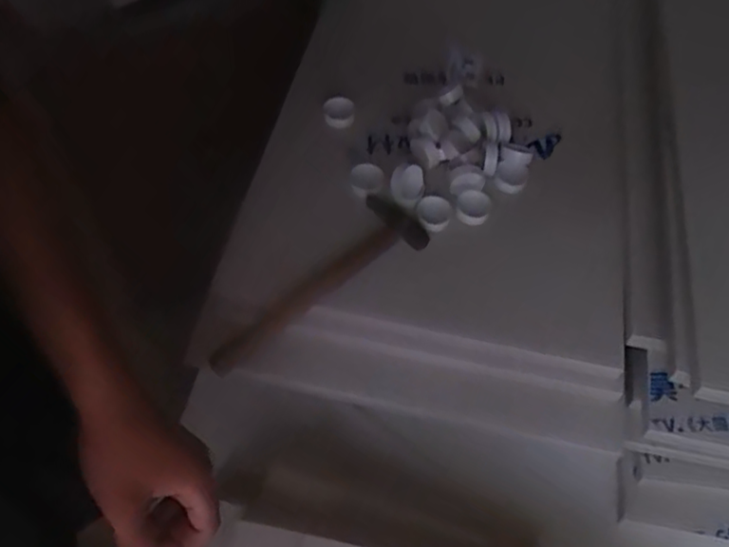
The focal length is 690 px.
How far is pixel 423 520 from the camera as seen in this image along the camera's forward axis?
2.141 ft

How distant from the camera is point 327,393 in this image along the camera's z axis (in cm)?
64.4

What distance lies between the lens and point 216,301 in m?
0.642

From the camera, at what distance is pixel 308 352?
0.647m

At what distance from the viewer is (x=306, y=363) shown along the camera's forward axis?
0.645 meters

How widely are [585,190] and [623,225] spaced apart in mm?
67

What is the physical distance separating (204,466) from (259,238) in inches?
15.33

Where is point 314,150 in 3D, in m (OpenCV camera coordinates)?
(-0.053, -0.131, 0.736)

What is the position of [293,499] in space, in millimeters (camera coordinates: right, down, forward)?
(-69, 220, 677)

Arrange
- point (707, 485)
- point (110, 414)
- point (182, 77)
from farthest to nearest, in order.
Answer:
point (182, 77) > point (707, 485) > point (110, 414)

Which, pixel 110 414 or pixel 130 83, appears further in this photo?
pixel 130 83

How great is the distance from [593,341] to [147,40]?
618 millimetres

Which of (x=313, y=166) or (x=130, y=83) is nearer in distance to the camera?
(x=313, y=166)

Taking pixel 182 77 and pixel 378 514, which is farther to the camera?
pixel 182 77

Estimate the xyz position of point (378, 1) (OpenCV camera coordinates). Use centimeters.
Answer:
(1.8, -35.9, 91.0)

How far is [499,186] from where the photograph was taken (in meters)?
0.701

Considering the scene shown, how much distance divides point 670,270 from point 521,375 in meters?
0.169

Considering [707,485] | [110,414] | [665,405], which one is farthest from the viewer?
[707,485]

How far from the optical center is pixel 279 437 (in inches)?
26.87

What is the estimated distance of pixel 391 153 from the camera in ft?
2.328

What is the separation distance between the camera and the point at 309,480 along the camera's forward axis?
67.4 cm

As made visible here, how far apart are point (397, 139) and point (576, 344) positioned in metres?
0.294

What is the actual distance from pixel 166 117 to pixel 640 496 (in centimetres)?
68.9
